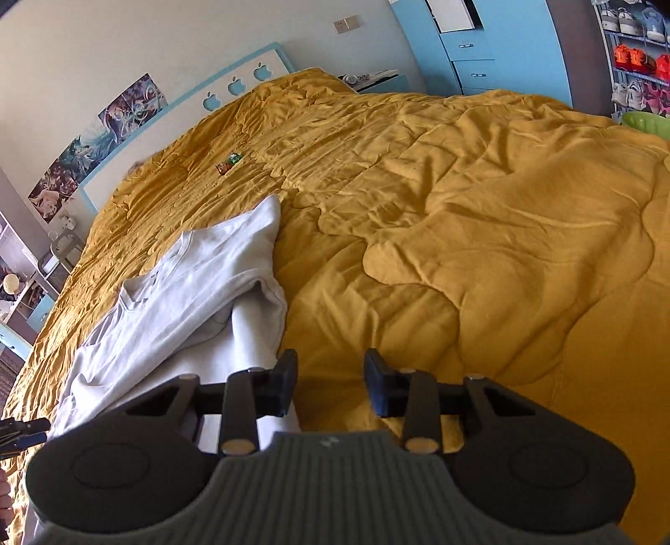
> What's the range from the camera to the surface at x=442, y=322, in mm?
Around 154mm
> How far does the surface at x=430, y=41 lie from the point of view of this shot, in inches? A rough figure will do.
Around 57in
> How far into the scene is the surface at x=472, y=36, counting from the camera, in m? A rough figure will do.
Around 1.11m
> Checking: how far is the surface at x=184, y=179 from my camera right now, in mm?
Around 1339mm
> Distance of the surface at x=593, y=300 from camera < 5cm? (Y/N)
N
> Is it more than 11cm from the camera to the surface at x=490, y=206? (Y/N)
Y
